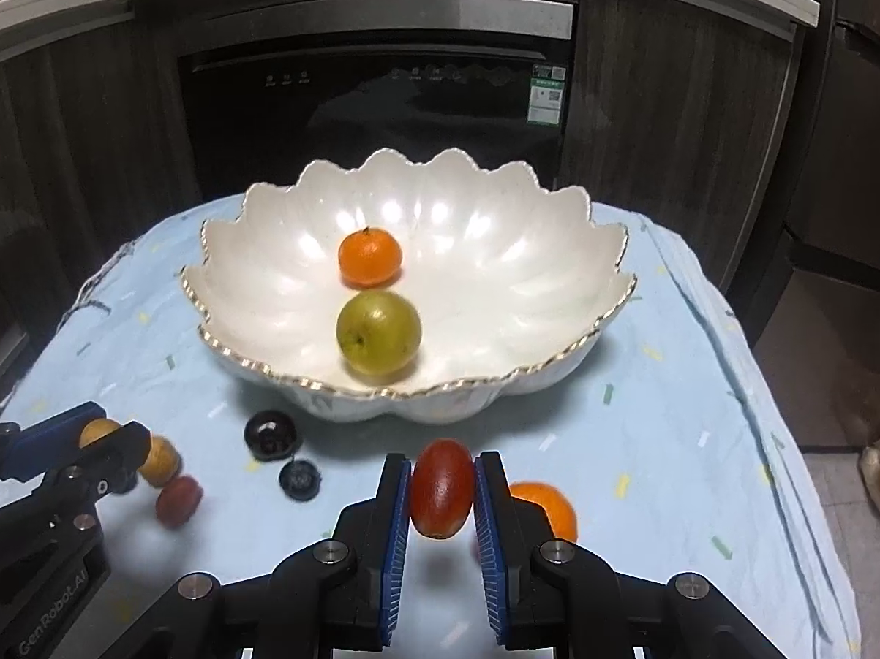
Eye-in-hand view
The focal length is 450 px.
**If this photo were converted to a disparity image with closer points shown lighter, which would be lighter, the oval red fruit located at (440,481) or the green apple?**
The oval red fruit.

**Suppose a person claims the green apple is farther from the lens than the oval red fruit located at (440,481). Is that person wrong or right?**
Right.

